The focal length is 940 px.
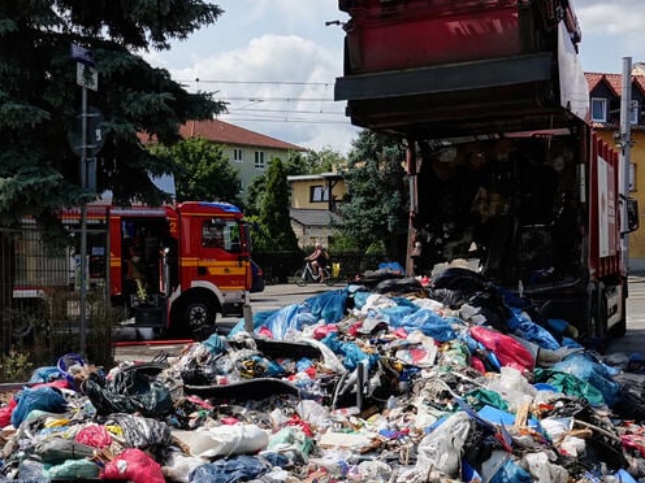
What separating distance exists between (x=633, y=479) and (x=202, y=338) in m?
11.0

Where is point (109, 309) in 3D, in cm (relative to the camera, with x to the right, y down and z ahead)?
(-277, 89, 1203)

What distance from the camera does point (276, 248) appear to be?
45.4 m

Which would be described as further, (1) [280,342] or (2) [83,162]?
(2) [83,162]

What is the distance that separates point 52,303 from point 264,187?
37.2 meters

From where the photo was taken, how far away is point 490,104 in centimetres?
1000

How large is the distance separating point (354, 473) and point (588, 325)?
7235 mm

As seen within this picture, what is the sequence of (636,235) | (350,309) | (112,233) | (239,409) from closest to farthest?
(239,409)
(350,309)
(112,233)
(636,235)

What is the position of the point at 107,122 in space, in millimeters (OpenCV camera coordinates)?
(-2629, -1451, 11382)

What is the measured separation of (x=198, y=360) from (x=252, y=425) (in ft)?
6.00

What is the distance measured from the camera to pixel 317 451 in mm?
6400

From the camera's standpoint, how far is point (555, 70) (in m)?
9.49

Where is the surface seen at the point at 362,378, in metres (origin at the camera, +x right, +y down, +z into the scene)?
(0.33, 1.13, 7.70)

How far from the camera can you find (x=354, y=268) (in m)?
42.4

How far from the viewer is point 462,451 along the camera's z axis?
5.64 metres

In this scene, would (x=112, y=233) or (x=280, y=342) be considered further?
(x=112, y=233)

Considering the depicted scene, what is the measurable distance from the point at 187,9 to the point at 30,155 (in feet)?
9.30

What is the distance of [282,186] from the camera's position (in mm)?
46094

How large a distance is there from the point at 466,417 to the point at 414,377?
2173 millimetres

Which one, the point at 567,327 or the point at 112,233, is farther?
the point at 112,233

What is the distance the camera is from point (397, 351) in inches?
348

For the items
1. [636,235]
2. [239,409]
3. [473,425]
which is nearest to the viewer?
[473,425]

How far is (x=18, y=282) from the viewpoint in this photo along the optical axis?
35.9 feet
